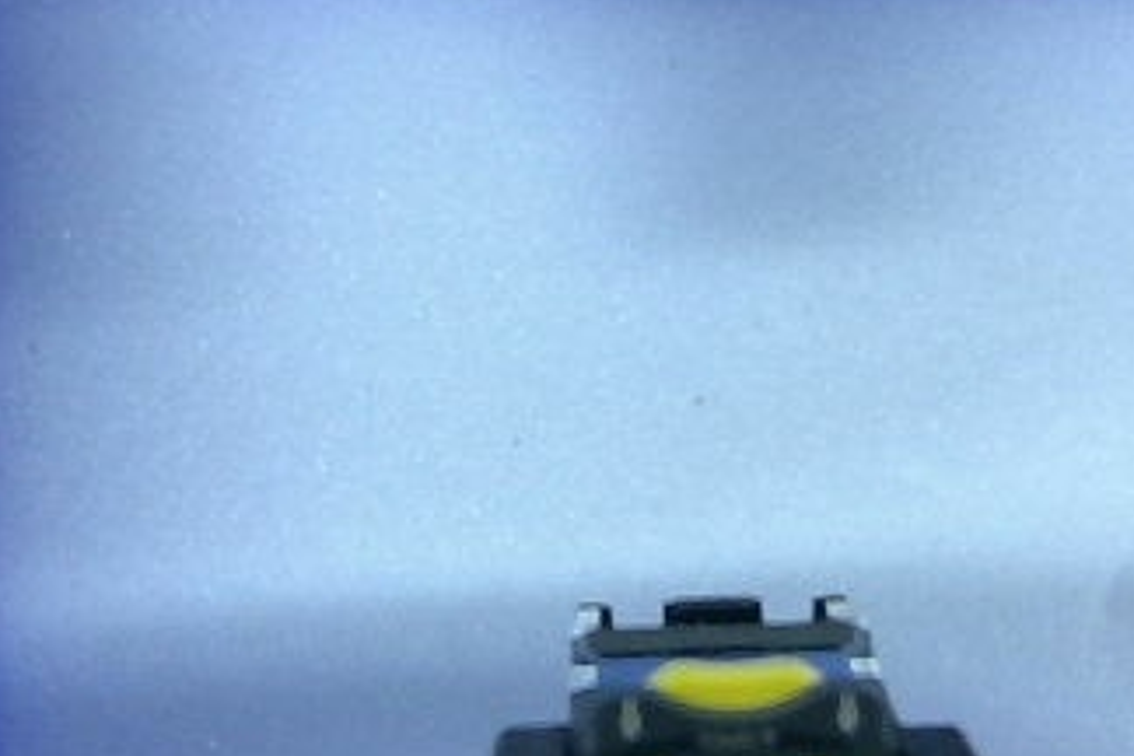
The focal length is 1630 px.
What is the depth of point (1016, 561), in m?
0.269
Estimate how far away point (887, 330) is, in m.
0.263
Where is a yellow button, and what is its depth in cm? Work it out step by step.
Pixel: (708, 684)
Edges: (649, 686), (817, 686)
Apparent span = 817 - 649 = 168 px
Actual span ≈ 1.6 cm
Distance from the camera = focal length * actual span / apparent span = 1630 * 1.6 / 168 = 15.5 cm
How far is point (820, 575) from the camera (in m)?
0.265
